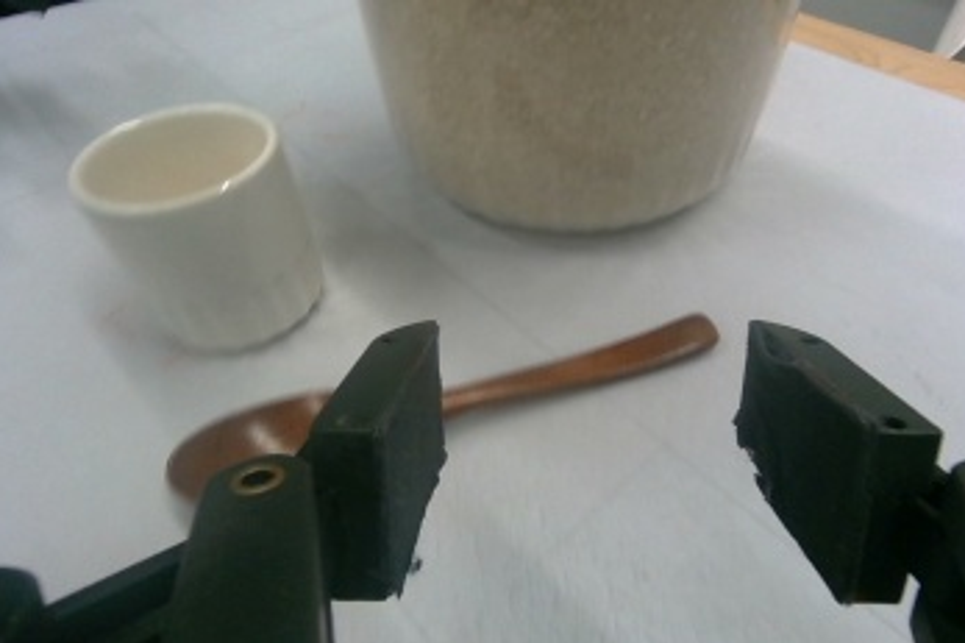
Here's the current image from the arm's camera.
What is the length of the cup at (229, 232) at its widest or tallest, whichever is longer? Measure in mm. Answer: 86 mm
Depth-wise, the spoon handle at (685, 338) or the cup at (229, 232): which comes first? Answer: the cup
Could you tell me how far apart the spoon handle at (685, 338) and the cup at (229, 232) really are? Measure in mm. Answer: 158 mm
